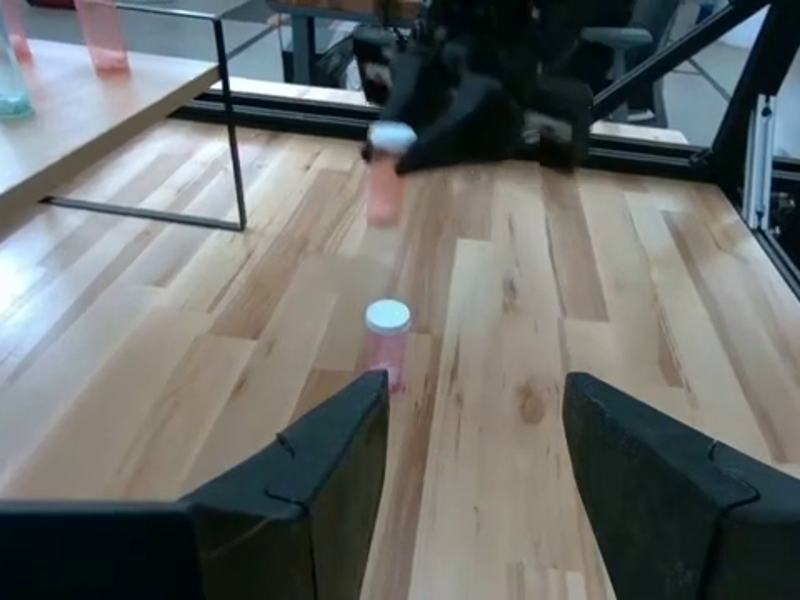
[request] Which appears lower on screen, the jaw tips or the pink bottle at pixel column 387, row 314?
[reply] The jaw tips.
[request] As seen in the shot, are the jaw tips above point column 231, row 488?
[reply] Yes.
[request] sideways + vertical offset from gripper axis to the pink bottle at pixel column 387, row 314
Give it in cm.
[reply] 4.1cm left, then 6.2cm down.
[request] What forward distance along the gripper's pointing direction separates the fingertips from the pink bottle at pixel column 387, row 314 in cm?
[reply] ~20.9cm.
